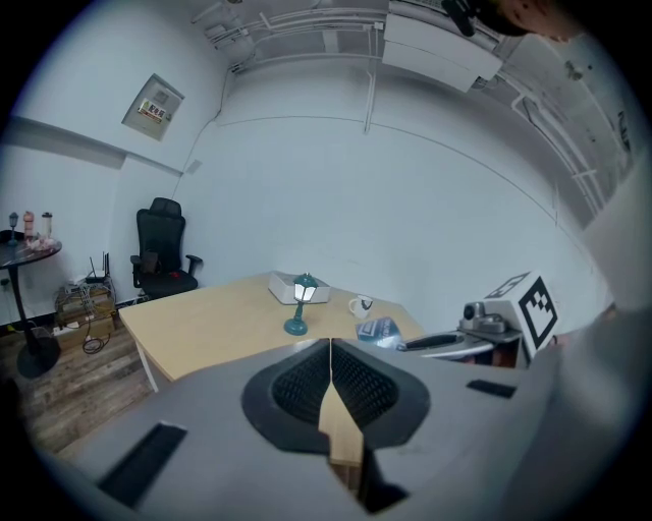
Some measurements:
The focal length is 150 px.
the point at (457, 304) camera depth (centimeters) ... 97.3
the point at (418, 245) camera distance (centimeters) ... 100.6
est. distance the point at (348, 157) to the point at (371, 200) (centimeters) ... 39.3
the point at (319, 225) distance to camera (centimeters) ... 109.7
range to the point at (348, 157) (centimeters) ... 103.9
